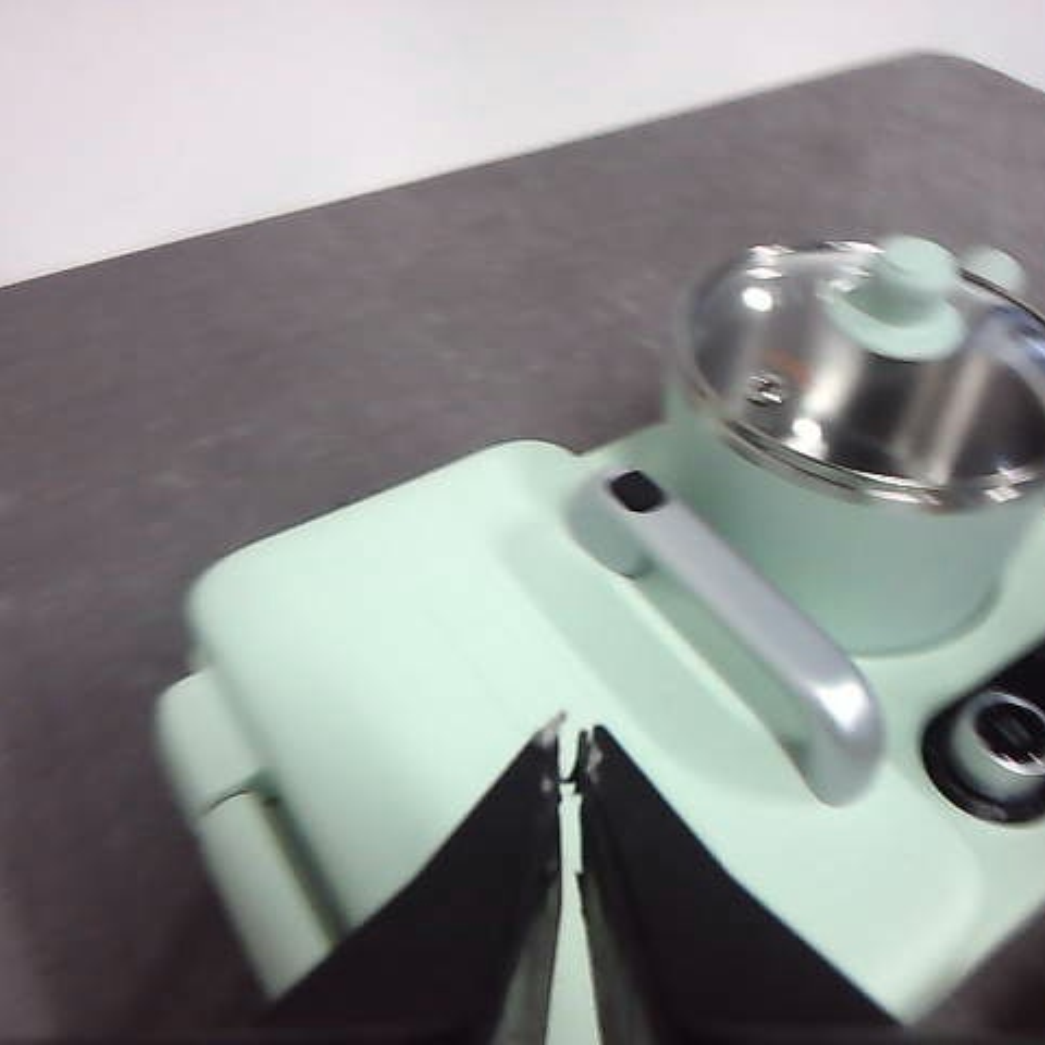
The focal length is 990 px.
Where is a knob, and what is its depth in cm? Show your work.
Location: (1006, 745)
Edges: (965, 782), (1039, 708)
Apparent size = √((1039 − 965)² + (782 − 708)²) = 105 px
Physical size ≈ 3.8 cm
Distance from the camera = focal length × physical size ÷ apparent size = 990 × 3.8 ÷ 105 = 35.8 cm
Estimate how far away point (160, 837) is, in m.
0.380
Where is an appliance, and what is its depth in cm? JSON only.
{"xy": [906, 784], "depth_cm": 31.3}
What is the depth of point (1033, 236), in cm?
75.8
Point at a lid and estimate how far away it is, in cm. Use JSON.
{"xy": [882, 371], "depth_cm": 36.2}
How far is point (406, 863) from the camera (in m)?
0.288
